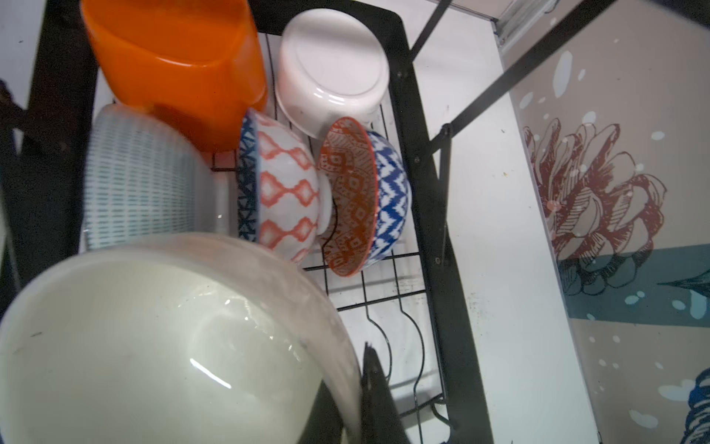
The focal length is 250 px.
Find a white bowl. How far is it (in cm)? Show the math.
Pixel: (334, 67)
Edges: (278, 69), (388, 81)
Apparent span = √((388 - 278)² + (81 - 69)²) = 111 px
Actual span ≈ 9.8 cm
Distance = focal length · actual span / apparent span = 250 · 9.8 / 111 = 22.1 cm
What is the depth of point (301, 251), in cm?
15.4
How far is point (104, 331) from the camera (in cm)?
9.2
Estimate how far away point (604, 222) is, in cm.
36.0
